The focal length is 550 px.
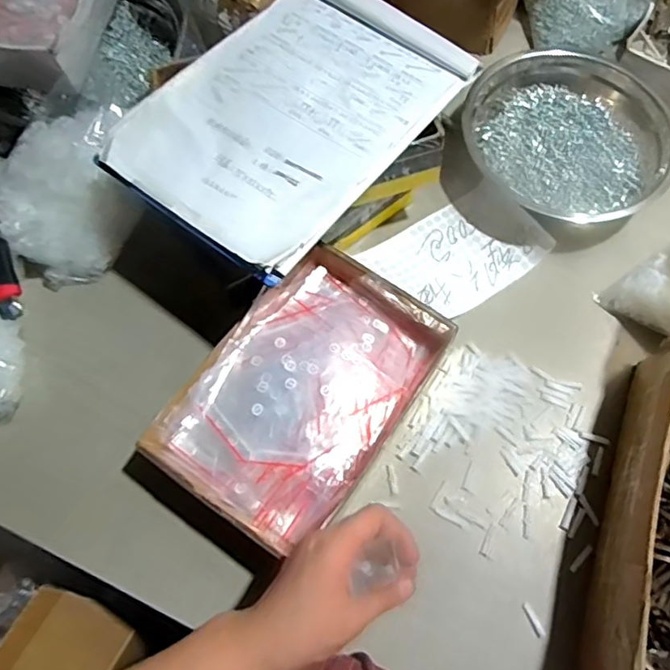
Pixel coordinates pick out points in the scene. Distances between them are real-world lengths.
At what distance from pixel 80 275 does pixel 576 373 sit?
0.543 meters

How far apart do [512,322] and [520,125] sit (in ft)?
0.861

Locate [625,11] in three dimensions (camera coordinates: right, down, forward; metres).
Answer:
(0.396, -0.441, 0.664)

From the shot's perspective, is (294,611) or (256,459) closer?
(294,611)

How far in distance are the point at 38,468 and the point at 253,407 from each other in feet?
0.739

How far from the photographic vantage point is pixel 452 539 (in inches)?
20.57

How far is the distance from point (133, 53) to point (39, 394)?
0.427 meters

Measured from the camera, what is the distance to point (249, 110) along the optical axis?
520mm

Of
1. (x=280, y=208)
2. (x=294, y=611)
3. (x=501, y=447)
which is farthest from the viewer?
(x=501, y=447)

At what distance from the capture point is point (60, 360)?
62.5 centimetres

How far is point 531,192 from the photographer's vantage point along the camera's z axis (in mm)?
614

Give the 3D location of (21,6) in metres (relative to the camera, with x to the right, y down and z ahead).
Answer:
(-0.358, -0.387, 0.684)

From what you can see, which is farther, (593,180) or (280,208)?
(593,180)

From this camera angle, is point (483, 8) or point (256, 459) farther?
point (483, 8)

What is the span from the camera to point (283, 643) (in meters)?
0.382

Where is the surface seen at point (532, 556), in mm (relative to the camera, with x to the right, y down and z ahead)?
(190, 207, 512)

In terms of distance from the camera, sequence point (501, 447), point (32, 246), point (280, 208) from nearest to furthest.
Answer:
1. point (280, 208)
2. point (501, 447)
3. point (32, 246)

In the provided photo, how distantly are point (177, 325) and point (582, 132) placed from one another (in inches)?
21.56

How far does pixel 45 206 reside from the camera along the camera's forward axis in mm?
603

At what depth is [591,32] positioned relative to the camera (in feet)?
2.215

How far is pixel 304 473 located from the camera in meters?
0.513

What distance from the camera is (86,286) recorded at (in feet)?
2.133

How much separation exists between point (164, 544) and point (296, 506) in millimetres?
133
